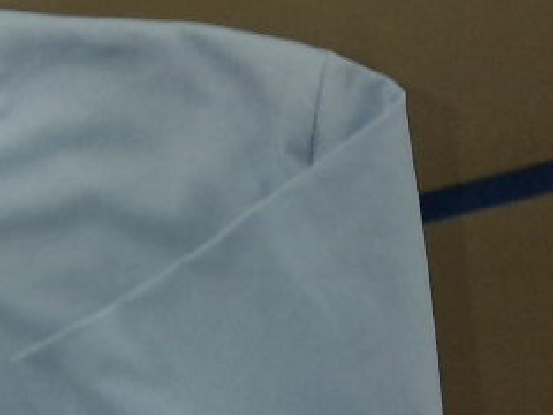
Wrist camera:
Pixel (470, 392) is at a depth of 286 millimeters.
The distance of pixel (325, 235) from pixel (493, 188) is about 57 millimeters.
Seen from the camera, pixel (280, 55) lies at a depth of 281 millimeters.
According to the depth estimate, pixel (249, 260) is 296 millimeters from the camera.
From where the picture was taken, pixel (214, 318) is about 302 millimeters away.
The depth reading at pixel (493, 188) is 277 millimeters.
